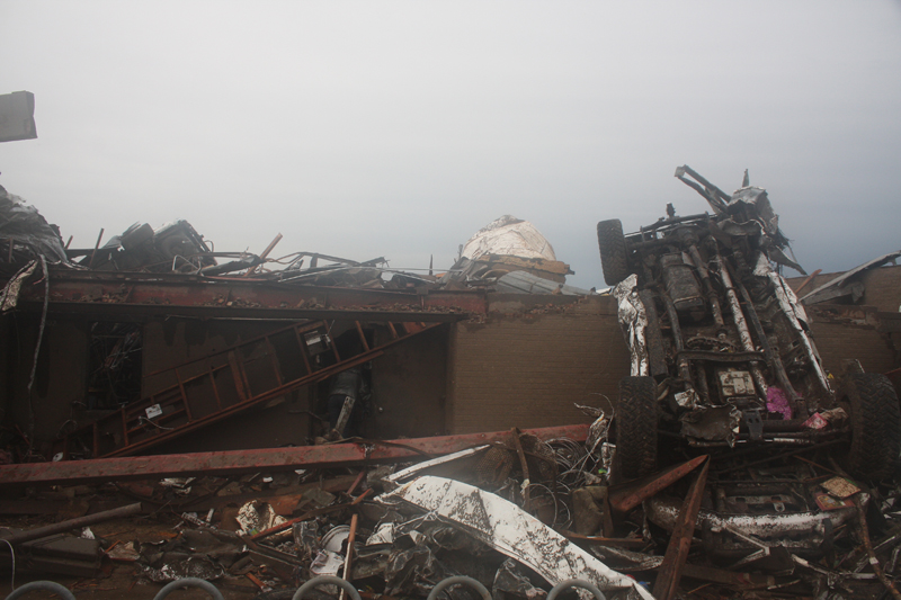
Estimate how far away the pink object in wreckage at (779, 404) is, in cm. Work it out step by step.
Edge pixels: (772, 385), (785, 419)
Real size ≈ 35.0 cm
Size in the image = √((785 - 772)² + (419 - 385)²) = 36 px
Focal length ≈ 490 px
Distance from the camera = focal length × real size / size in the image = 490 × 35.0 / 36 = 476.4 cm
